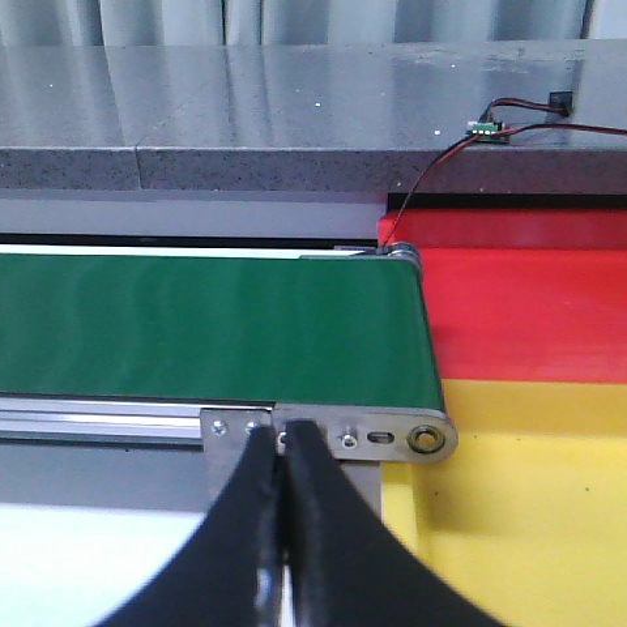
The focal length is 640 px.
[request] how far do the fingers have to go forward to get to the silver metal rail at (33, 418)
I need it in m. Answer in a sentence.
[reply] The forward offset of the silver metal rail at (33, 418) from the gripper's fingertips along the tool axis is 0.165 m.
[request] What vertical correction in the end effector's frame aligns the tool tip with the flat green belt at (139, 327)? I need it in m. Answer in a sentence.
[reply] In gripper coordinates, the vertical correction needed to align with the flat green belt at (139, 327) is 0.067 m down.
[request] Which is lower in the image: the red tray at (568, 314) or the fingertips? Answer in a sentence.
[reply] In the image, the fingertips appear lower than the red tray at (568, 314).
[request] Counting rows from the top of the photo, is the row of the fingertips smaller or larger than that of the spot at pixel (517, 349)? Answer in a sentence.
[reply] The row number is larger for the fingertips.
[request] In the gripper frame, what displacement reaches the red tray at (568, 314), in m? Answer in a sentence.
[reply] In the gripper's own frame, the offset from the fingertips to the red tray at (568, 314) is 0.208 m to the right, 0.106 m down and 0.344 m forward.
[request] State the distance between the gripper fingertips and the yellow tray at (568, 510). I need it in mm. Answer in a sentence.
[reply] Measured at the fingertips, my distance to the yellow tray at (568, 510) is 255 mm.
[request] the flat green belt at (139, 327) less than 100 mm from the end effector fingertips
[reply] No.
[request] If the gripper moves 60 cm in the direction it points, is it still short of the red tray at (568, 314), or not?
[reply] No.
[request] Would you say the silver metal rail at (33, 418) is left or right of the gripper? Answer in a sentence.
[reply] With the gripper as reference, the silver metal rail at (33, 418) sits to the left.
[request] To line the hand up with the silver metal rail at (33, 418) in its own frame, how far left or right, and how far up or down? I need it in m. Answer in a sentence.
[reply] The alignment correction needed for the silver metal rail at (33, 418) in gripper coordinates is 0.119 m to the left and 0.088 m down.
